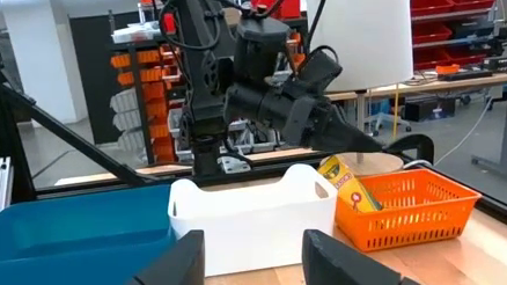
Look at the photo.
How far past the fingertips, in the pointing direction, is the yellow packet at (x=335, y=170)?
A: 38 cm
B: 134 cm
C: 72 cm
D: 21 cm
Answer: A
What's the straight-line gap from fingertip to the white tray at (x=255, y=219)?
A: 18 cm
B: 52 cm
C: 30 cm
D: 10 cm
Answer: C
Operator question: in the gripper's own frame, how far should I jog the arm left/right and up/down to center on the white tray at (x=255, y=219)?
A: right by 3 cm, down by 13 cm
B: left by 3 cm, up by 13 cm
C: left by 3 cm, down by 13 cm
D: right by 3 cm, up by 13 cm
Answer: A
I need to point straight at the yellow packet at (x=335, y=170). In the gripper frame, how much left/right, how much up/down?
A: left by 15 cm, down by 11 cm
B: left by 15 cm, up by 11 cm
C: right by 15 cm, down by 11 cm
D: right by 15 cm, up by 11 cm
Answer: C
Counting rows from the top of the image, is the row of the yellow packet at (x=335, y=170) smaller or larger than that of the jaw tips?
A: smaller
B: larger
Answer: A
